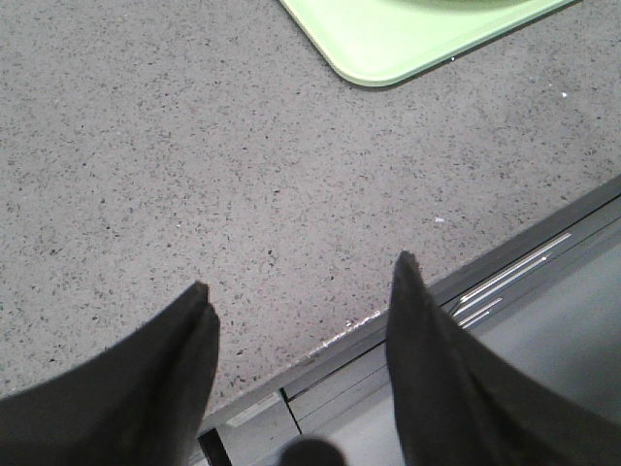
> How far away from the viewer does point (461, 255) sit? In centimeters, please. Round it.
About 27 cm
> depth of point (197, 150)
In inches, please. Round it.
About 12 in
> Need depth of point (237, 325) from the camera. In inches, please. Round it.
About 10 in
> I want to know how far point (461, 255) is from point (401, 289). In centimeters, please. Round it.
About 17 cm
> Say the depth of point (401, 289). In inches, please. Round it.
About 5 in
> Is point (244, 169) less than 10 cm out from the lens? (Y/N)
N
